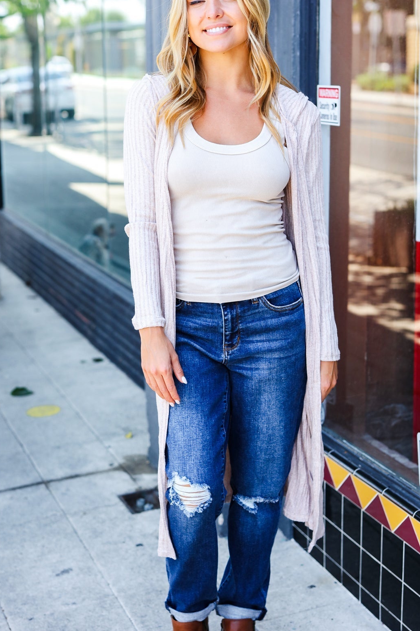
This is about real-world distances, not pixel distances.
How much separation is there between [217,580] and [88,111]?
4.34m

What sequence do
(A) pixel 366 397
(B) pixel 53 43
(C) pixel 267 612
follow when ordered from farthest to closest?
(B) pixel 53 43
(A) pixel 366 397
(C) pixel 267 612

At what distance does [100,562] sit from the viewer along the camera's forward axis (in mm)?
3550

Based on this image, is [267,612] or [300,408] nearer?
[300,408]

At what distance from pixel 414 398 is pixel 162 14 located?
205cm

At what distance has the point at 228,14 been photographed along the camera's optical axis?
233 centimetres

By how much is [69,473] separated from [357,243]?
6.10ft

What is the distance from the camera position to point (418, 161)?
10.4ft

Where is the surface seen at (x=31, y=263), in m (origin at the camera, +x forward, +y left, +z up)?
(8.32, 1.73, 0.50)

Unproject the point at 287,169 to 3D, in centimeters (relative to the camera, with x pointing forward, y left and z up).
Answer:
(243, -22, 41)

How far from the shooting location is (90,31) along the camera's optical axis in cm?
652

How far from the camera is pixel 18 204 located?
920 centimetres

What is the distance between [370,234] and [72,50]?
3.87m

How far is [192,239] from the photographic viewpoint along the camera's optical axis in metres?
2.40

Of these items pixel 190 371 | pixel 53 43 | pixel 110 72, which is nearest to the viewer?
pixel 190 371

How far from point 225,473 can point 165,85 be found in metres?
1.21

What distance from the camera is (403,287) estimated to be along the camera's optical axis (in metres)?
3.94

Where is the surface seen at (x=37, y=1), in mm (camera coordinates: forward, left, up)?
(8151, 1635, 2973)

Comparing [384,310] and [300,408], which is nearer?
[300,408]

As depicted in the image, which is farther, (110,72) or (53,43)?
(53,43)

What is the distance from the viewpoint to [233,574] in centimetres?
275

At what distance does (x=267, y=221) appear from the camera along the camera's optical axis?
8.01ft

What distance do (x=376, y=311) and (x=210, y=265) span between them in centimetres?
162
